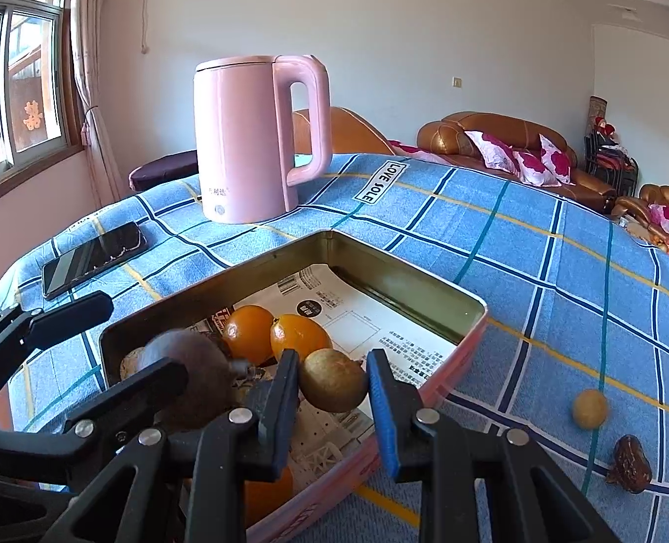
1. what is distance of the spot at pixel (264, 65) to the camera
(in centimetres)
28.5 centimeters
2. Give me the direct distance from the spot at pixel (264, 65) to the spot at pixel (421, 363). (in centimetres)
34.2 centimeters
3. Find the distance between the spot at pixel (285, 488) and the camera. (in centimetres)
10.1 centimeters
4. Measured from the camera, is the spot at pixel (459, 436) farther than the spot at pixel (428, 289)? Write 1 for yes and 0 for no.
0
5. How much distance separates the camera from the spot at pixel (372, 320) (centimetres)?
22.1 centimeters
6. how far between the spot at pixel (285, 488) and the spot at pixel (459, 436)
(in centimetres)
7.9 centimeters
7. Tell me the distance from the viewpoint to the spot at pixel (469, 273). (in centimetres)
26.5 centimeters
